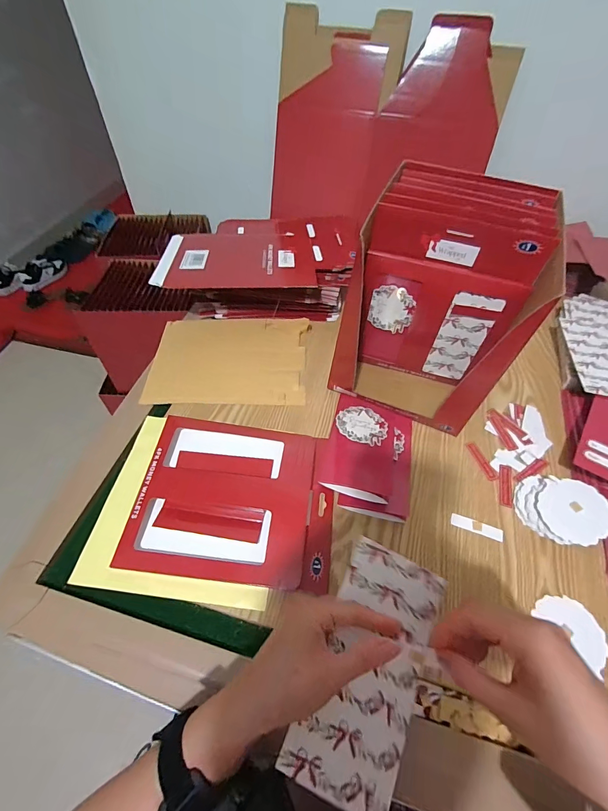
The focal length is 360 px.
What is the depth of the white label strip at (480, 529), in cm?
42.5
